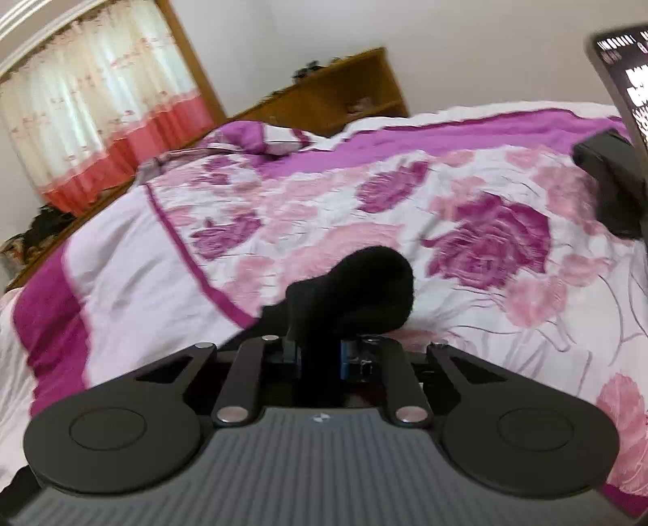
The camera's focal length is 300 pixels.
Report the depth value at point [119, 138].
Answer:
around 1.86 m
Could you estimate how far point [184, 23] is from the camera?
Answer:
around 1.87 m
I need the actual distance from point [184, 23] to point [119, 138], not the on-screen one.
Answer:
around 1.18 m
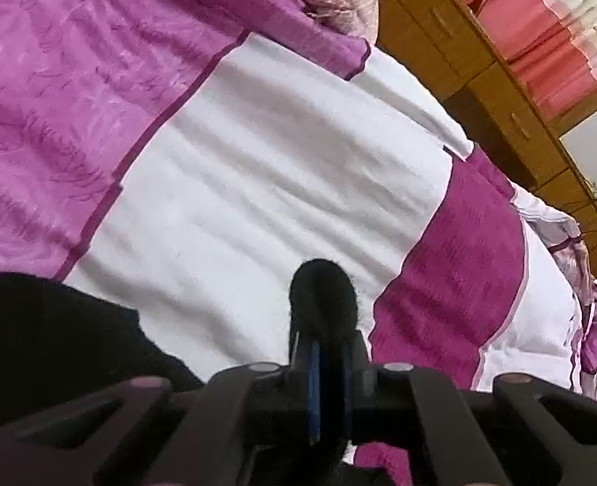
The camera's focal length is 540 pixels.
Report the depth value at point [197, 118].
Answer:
around 0.52 m
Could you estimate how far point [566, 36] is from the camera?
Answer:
around 2.19 m
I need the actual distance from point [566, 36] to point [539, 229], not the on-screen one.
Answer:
around 1.71 m
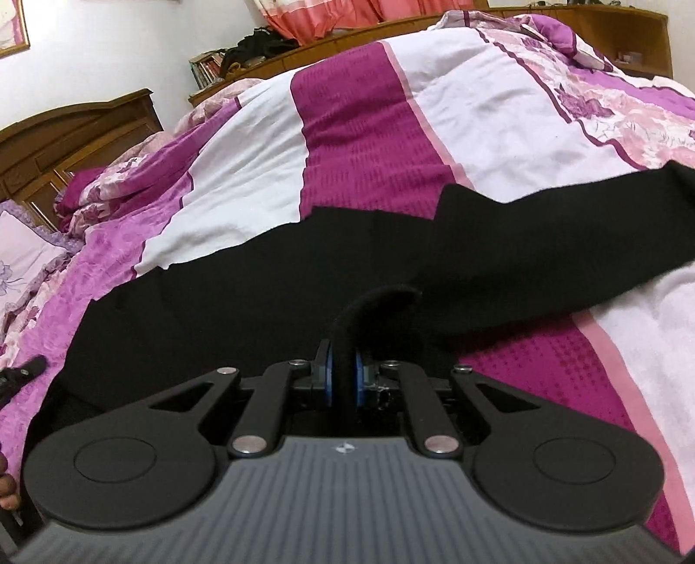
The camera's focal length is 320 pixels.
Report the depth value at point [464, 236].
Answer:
around 0.22 m
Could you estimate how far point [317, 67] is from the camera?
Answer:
around 0.53 m
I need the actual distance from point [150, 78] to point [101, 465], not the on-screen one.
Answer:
around 2.49 m
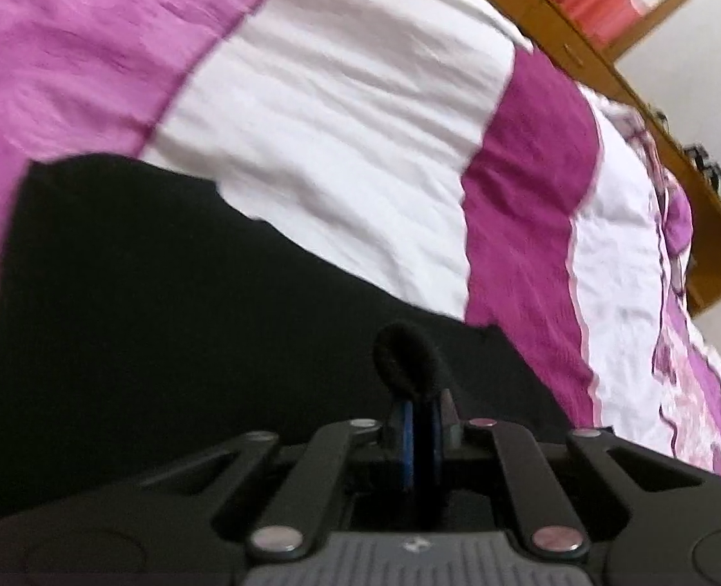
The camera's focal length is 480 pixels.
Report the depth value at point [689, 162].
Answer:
around 1.90 m
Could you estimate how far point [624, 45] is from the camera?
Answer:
around 2.09 m
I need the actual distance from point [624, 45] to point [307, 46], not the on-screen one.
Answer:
around 2.47 m
